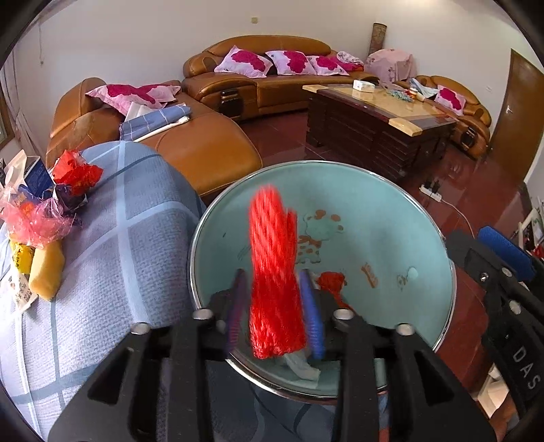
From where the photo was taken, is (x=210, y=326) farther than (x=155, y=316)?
No

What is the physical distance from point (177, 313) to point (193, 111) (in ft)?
3.713

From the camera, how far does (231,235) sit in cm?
21.0

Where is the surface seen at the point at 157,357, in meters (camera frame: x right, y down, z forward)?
(-0.046, 0.054, 0.062)

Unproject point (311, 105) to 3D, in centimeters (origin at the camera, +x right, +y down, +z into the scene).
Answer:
(25.6, -77.3, 120.8)

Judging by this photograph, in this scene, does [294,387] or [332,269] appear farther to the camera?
[332,269]

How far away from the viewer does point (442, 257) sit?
13.7 centimetres

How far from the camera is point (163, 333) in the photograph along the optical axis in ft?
0.233

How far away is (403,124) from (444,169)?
3.338 feet

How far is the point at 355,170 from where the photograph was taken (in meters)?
0.206

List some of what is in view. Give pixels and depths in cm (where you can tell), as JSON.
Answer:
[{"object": "red net sleeve", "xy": [275, 272]}, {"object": "blue checked cover", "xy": [112, 238], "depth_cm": 13.4}, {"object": "pale green bin", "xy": [422, 238], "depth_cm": 16.8}]

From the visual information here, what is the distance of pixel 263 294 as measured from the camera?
0.113 meters

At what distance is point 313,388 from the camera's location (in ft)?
0.296

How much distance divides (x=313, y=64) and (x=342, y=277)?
7.969 feet

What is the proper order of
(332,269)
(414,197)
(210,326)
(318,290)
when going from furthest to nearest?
(414,197)
(332,269)
(318,290)
(210,326)

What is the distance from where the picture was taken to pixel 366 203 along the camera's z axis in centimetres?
22.4

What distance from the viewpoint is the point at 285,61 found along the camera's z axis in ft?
5.589

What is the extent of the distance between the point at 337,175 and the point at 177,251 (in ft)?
0.579
